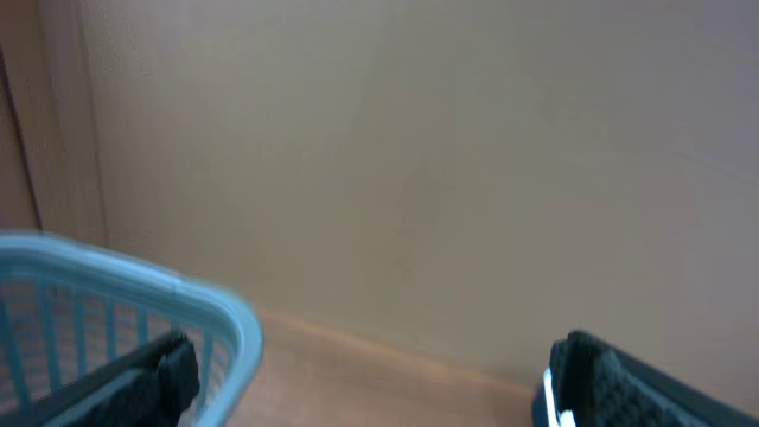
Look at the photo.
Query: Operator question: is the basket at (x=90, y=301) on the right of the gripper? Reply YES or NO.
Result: NO.
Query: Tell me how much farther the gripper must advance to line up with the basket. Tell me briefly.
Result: Around 8.4 inches to go.
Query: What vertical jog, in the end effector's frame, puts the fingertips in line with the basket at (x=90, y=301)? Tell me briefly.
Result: The gripper should go 6.3 inches down.
